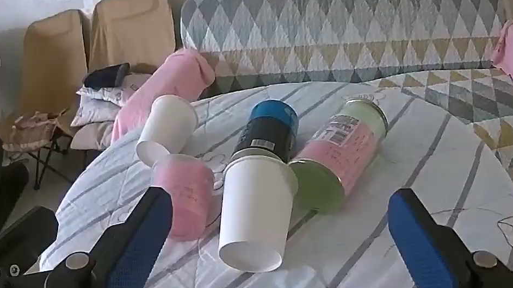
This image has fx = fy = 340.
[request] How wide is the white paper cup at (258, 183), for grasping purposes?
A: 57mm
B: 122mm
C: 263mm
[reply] A
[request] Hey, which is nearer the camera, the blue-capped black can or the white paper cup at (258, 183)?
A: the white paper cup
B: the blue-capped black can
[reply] A
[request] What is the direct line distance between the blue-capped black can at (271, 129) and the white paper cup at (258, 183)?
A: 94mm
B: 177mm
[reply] A
